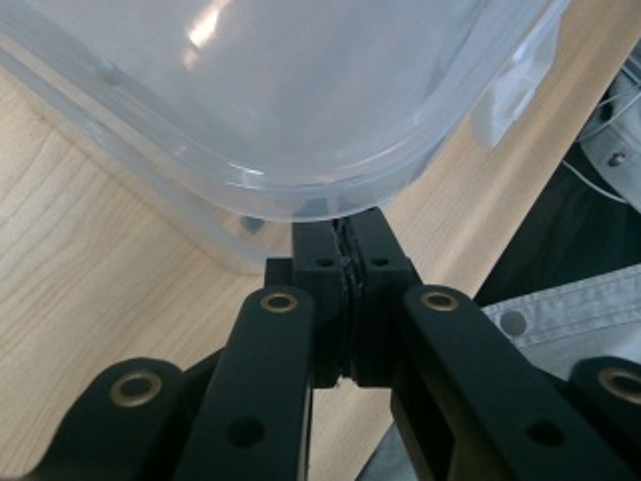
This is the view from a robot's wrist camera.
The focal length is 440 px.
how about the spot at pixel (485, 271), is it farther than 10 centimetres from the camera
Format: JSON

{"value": true}

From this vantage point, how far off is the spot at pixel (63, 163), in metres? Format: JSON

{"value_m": 0.217}

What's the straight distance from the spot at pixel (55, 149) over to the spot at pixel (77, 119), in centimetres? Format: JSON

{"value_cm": 1.9}

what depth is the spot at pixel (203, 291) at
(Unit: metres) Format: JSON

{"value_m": 0.224}

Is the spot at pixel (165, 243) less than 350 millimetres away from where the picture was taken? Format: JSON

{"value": true}

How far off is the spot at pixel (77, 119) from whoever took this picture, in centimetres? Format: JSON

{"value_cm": 22.1}

